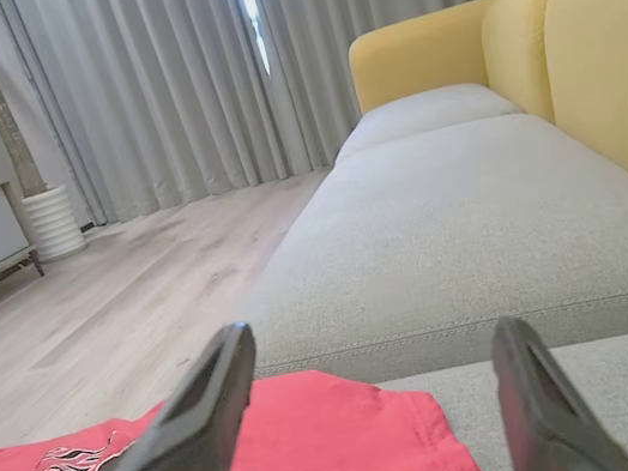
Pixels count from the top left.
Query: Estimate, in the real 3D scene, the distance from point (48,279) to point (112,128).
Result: About 4.2 ft.
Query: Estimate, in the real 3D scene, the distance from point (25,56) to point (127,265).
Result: About 6.0 ft.
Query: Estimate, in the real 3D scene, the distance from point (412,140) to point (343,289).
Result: About 2.7 ft.
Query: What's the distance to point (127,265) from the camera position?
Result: About 8.6 ft.
